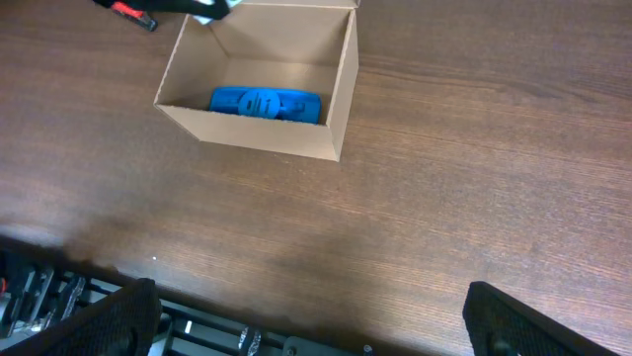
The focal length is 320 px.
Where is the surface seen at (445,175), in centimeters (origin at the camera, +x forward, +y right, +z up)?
(36.7, 15.2, 0.1)

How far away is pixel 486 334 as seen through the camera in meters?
0.084

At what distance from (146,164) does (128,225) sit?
85mm

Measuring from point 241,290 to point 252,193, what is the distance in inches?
4.52

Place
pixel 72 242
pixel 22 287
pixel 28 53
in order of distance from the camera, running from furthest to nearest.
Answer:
pixel 28 53
pixel 72 242
pixel 22 287

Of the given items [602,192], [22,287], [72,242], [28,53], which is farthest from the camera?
[28,53]

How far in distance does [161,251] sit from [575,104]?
0.523 m

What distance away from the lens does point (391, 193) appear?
14.63 inches

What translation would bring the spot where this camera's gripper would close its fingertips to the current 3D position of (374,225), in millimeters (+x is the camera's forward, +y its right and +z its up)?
(270, 70, -21)

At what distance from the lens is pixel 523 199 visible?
0.346m

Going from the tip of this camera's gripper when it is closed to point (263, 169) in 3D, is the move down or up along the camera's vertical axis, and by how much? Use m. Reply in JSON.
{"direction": "up", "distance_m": 0.044}

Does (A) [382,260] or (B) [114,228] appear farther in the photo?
(B) [114,228]

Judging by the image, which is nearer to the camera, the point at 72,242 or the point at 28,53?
the point at 72,242

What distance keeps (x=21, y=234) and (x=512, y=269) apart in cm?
62.1

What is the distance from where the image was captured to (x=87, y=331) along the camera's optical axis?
6.6 centimetres

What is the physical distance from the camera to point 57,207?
0.443m

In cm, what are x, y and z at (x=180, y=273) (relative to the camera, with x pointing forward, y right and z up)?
(38.8, -16.1, -11.7)

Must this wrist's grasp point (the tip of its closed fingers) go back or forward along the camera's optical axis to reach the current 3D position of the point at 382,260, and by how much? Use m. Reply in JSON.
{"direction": "forward", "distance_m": 0.258}

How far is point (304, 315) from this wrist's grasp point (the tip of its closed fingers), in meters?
0.282

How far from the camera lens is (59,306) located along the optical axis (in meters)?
0.366

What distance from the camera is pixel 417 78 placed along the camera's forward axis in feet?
1.330

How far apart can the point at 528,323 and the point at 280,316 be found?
0.323 metres

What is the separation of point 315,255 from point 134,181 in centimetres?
26.7

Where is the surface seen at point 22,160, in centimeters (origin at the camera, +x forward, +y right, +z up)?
(47.6, -43.6, 2.4)

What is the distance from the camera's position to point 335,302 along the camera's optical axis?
350 millimetres

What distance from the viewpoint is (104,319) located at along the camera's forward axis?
7.1cm

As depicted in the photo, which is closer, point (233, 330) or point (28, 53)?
point (233, 330)
